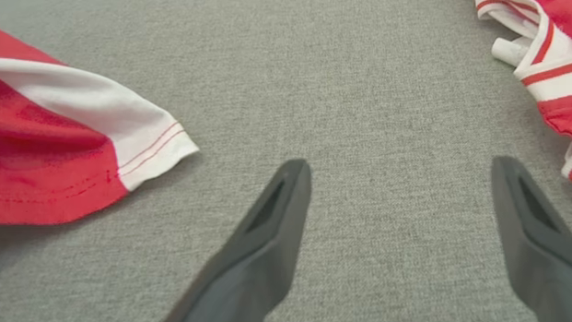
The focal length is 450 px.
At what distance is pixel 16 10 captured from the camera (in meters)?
0.398

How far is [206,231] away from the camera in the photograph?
19.1 cm

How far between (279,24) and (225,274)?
229 mm

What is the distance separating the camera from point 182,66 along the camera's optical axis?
0.893 feet

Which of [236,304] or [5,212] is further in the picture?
[5,212]

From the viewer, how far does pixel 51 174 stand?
0.214 m

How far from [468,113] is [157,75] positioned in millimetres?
173

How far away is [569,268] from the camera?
0.070 m

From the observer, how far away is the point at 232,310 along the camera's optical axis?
0.077 metres

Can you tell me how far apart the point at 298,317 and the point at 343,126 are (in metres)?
0.089

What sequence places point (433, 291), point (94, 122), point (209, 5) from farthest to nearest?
point (209, 5) → point (94, 122) → point (433, 291)

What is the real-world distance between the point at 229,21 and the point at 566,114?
8.44 inches

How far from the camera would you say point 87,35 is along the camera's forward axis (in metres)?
0.329

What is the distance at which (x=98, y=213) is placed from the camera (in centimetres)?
21.1

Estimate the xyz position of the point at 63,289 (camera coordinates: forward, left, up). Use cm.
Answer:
(19.1, 8.2, -4.8)

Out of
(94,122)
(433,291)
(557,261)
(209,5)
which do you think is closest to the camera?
(557,261)

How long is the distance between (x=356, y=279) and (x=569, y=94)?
0.358 ft

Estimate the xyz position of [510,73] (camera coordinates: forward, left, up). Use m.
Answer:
(0.212, -0.114, 0.044)

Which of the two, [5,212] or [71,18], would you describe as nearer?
[5,212]

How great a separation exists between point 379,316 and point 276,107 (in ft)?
0.382

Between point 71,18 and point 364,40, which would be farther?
point 71,18

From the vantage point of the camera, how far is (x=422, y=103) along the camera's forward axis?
210mm

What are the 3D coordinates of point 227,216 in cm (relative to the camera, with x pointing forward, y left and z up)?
(19.4, 2.3, -2.2)
